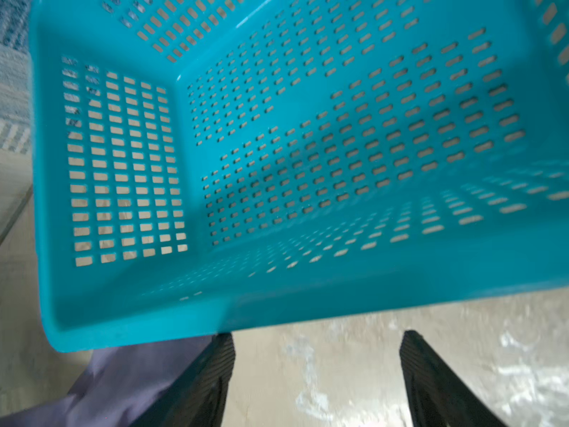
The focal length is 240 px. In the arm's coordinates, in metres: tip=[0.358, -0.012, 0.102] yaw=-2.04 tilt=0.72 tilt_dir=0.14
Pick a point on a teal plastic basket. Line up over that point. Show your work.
Teal plastic basket: pixel (127, 166)
Where the gripper would land: (366, 306)
Error right in the image ≈ -0.187 m
Error up in the image ≈ 0.097 m
Image right, in the arm's axes = (cos(yaw), sin(yaw)) = (cos(-2.04), sin(-2.04)) = (-0.452, -0.892)
Image up, in the arm's axes = (-sin(yaw), cos(yaw)) = (0.892, -0.452)
Move = error right × image right + error up × image up = -0.187 × (-0.452, -0.892) + 0.097 × (0.892, -0.452) = (0.171, 0.123) m
Goal = tip + move = (0.358, -0.012) + (0.171, 0.123) = (0.529, 0.111) m
Length of the move = √(0.171² + 0.123²) = 0.211 m
Already lined up (within 0.02 m)? 0.211 ≥ 0.02, so no
